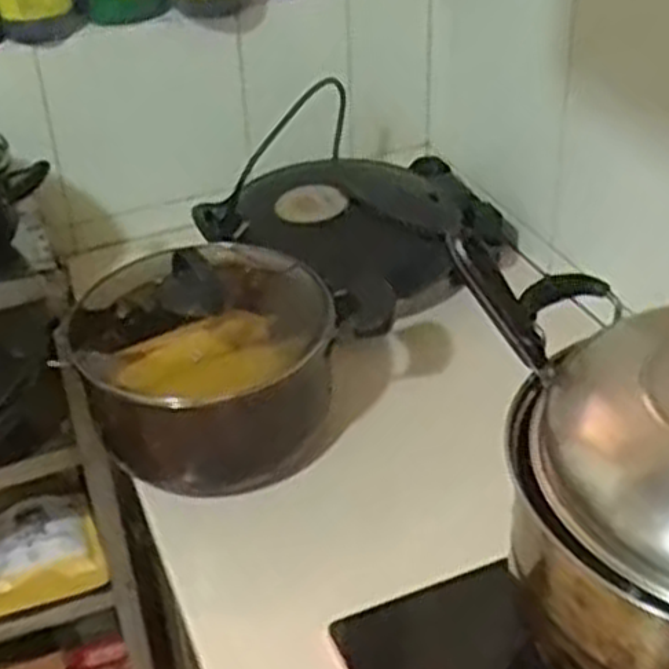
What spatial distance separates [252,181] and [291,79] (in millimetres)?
207

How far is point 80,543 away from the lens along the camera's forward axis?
4.266ft

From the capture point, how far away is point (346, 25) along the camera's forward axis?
4.059ft

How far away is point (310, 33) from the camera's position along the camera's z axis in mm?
1226

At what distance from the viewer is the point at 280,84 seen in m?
1.242

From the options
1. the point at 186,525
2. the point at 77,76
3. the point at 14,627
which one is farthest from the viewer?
the point at 14,627

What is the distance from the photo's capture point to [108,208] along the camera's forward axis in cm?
122.8

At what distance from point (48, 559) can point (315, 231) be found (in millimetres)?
535

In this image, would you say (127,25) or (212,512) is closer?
(212,512)

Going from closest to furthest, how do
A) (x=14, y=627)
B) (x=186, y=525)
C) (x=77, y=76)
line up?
(x=186, y=525)
(x=77, y=76)
(x=14, y=627)

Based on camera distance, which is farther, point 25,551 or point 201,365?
point 25,551

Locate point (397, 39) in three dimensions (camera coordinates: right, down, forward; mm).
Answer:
(80, -376, 1260)

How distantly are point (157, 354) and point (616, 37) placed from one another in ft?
1.770

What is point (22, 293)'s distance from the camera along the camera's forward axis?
0.992m

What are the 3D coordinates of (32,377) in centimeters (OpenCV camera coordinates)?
(-31.9, 4.6, 105.9)

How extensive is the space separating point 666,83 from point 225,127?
554 millimetres

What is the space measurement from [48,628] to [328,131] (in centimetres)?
69.5

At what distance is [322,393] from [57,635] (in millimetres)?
578

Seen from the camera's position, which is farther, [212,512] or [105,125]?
[105,125]

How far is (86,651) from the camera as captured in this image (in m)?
1.393

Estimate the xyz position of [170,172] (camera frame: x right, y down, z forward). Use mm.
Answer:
(-207, -203, 1247)

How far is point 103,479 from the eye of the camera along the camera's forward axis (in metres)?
1.200

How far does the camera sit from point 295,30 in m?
1.218
